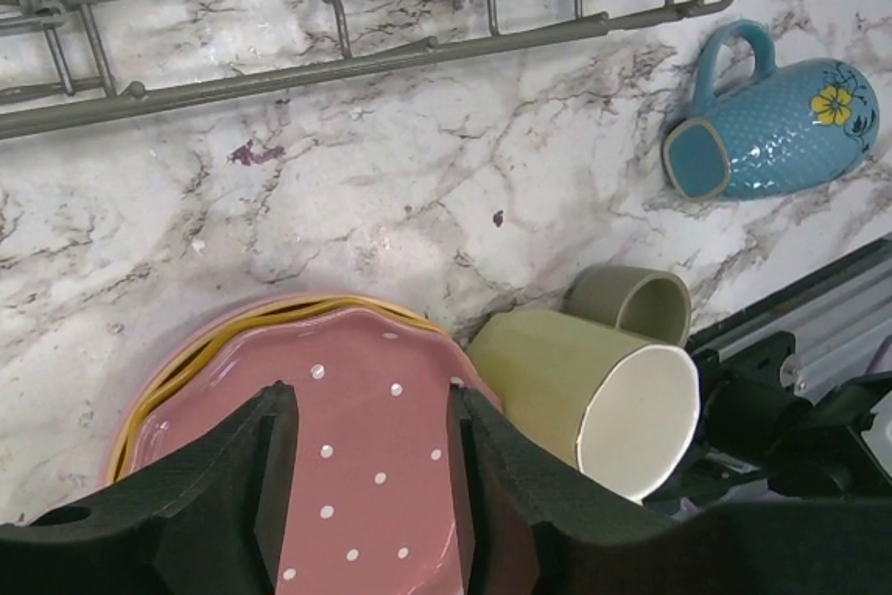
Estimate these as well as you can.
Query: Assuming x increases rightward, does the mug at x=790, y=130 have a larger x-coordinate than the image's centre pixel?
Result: yes
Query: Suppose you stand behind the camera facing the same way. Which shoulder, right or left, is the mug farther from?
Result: left
